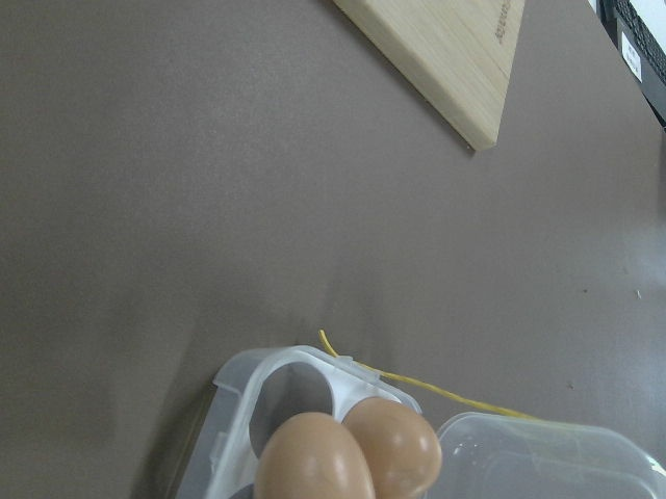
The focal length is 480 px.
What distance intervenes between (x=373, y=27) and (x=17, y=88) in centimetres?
19.3

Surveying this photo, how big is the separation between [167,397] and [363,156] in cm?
16.6

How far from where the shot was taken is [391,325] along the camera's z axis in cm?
27.9

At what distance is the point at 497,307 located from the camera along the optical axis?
0.355 metres

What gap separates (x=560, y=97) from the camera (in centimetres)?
47.3

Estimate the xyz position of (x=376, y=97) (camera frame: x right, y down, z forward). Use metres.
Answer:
(0.026, -0.094, 0.293)

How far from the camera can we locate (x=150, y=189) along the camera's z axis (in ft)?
0.643

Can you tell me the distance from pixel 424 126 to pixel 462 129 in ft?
0.120

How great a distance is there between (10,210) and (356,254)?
6.33 inches

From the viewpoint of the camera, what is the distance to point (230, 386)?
19.0 centimetres

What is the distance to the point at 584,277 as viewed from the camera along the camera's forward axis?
1.510 feet

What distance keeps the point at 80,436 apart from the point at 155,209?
0.088 m

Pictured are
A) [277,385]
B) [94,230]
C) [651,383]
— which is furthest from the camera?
[651,383]

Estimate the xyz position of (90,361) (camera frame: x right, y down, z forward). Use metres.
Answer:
(-0.088, 0.039, 0.174)

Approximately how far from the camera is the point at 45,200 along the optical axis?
0.561 feet

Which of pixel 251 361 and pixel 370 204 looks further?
pixel 370 204

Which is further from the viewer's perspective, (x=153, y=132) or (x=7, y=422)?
(x=153, y=132)

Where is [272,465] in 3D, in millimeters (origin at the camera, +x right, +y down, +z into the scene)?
(-20, 69, 158)

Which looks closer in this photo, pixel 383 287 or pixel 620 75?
pixel 383 287

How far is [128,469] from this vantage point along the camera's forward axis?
17.8cm

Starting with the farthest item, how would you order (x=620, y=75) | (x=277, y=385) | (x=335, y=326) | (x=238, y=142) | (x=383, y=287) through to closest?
(x=620, y=75) > (x=383, y=287) > (x=335, y=326) > (x=238, y=142) > (x=277, y=385)

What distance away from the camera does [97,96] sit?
0.612 ft
